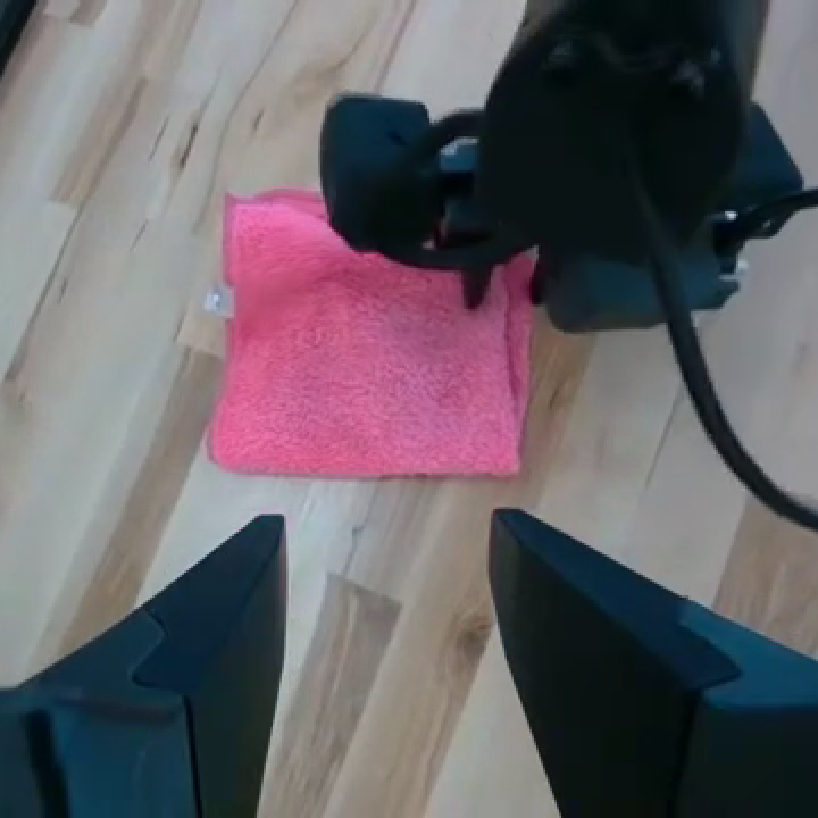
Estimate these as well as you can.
Compared to the small white tag located at (x=221, y=296), is the towel located at (x=371, y=373) more to the left or to the right in this photo?
Right.

If the gripper were moved 11 cm forward, would its fingertips pass beyond the towel located at (x=371, y=373)? Write 1 for yes and 0 for no.
0

